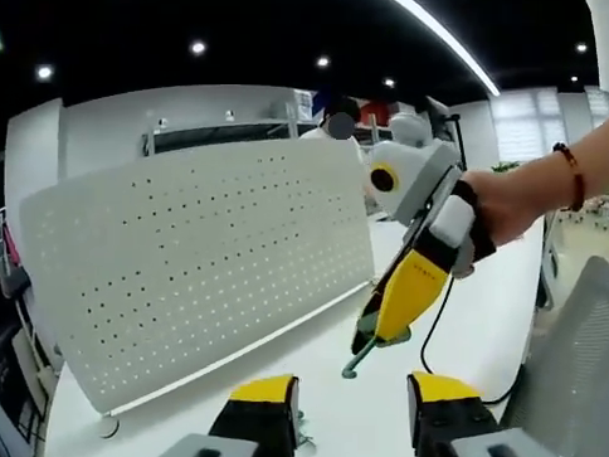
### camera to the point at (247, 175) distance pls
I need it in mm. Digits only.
469

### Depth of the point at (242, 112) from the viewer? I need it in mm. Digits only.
3080

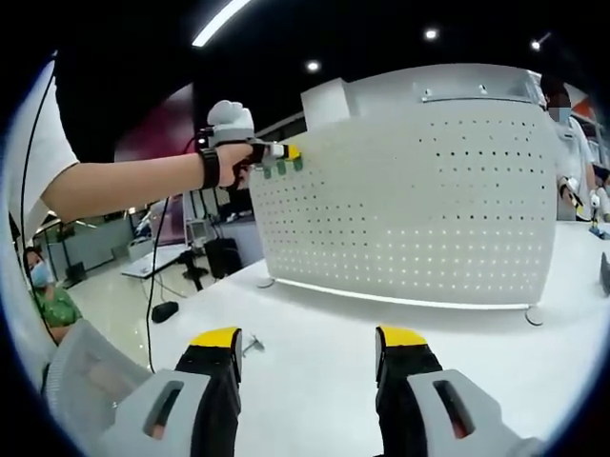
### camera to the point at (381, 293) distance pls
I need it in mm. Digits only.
393

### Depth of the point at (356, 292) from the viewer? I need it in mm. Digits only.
431

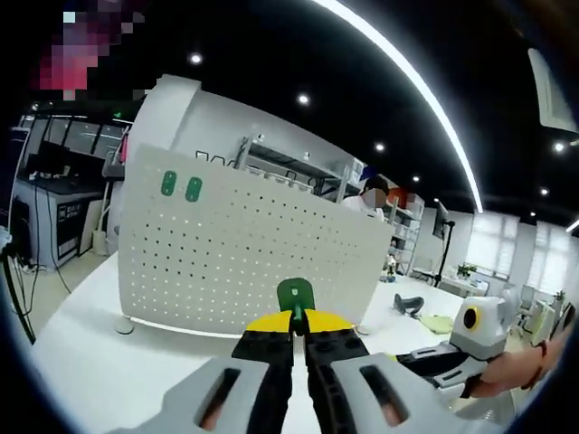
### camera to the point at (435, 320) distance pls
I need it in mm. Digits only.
652

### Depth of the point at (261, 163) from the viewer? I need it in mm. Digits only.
2761

